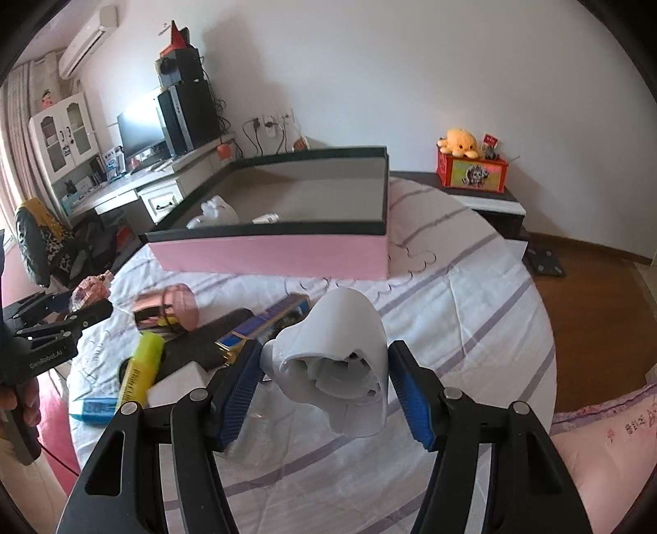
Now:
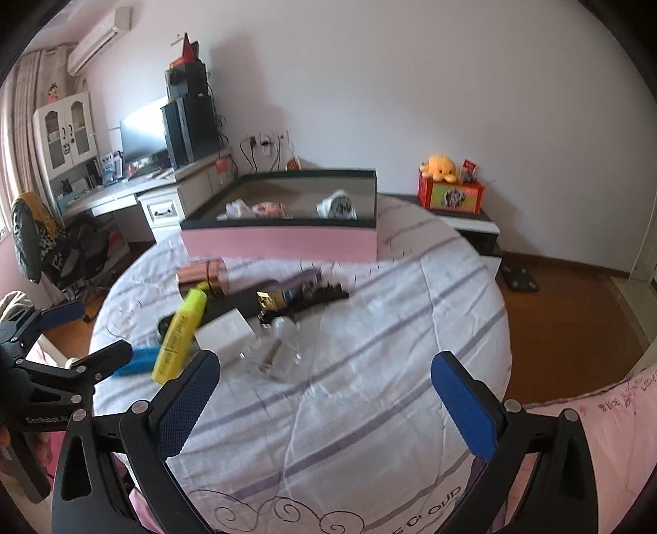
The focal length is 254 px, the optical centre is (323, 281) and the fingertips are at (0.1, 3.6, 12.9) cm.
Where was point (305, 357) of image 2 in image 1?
[278, 435]
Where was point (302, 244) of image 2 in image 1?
[289, 256]
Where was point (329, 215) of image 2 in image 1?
[328, 212]
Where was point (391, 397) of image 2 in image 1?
[388, 505]
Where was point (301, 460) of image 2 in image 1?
out of view
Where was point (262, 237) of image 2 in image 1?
[240, 249]
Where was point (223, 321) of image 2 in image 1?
[178, 379]
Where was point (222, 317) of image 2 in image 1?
[178, 373]
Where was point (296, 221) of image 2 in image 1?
[281, 226]
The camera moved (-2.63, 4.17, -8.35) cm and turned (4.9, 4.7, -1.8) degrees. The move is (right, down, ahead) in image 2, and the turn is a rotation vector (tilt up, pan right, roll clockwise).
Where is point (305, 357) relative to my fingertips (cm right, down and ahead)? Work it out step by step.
Match in image 1: (278, 435)
Lens distortion: too large to triangulate
Depth by eye ≈ 20.5 cm
Right of the camera ≈ -1.5 cm
Down from the camera ≈ 6.3 cm
Offset = (right, down, depth) − fingertips = (-1.5, 6.3, 20.5) − (0.1, 3.6, 12.9) = (-1.6, 2.7, 7.6) cm
Is that point where the fingertips would close? no
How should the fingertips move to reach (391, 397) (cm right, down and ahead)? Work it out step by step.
Match in image 1: (388, 505)
Lens distortion: too large to triangulate
Depth by eye ≈ 16.8 cm
Right of the camera ≈ 5.0 cm
Down from the camera ≈ 8.5 cm
Offset = (right, down, depth) − fingertips = (5.0, 8.5, 16.8) − (0.1, 3.6, 12.9) = (4.9, 4.9, 3.9) cm
Is that point where the fingertips would close? no
